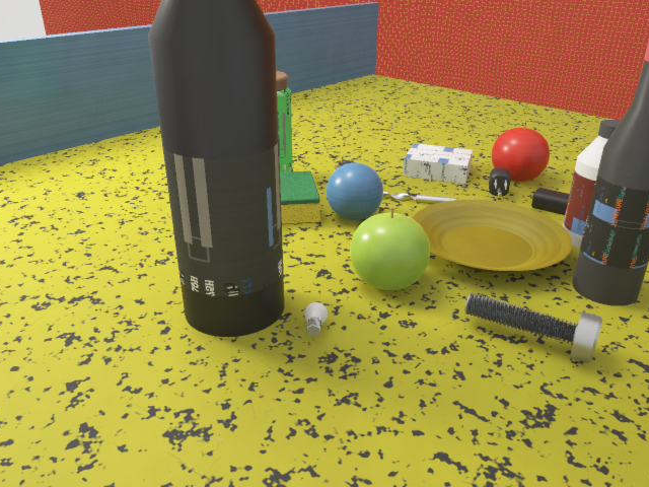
Work out how much farther the plug at (550, 201) lies from the camera than the bulb at (315, 318) does.
21.5 cm
Report the depth value at the box at (438, 163).
79.2 cm
Is the spot at (290, 178) in front of the spot at (167, 18), as seen from the camera?
no
What's the z-distance of the spot at (474, 224) from the camera?
67.0 cm
From the spot at (290, 178), how far is the ball at (355, 191)?
11.0 cm
please estimate depth for the ball at (355, 191)
64.8 cm
Guess how far the spot at (379, 221) is from the lens.
53.0 cm
what depth is the spot at (519, 354) at
46.8 cm
